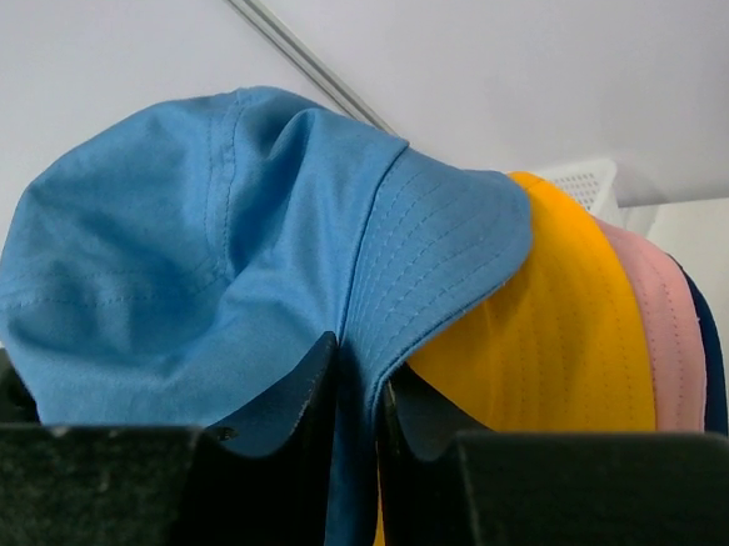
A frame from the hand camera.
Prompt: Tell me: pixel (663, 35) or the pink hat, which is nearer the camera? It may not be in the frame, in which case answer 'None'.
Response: Going with the pink hat.

